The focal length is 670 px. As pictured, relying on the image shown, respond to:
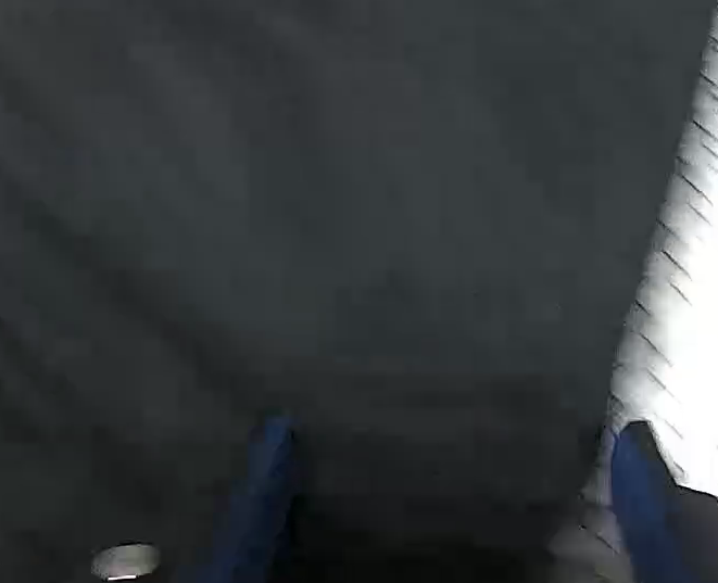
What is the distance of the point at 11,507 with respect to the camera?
0.12 m

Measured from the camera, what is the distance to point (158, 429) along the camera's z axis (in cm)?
13.3

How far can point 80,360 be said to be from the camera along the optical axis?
0.14m

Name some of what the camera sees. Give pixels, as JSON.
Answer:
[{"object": "pants", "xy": [260, 129]}]

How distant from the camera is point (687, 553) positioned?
0.07m

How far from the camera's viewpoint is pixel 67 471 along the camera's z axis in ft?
0.42
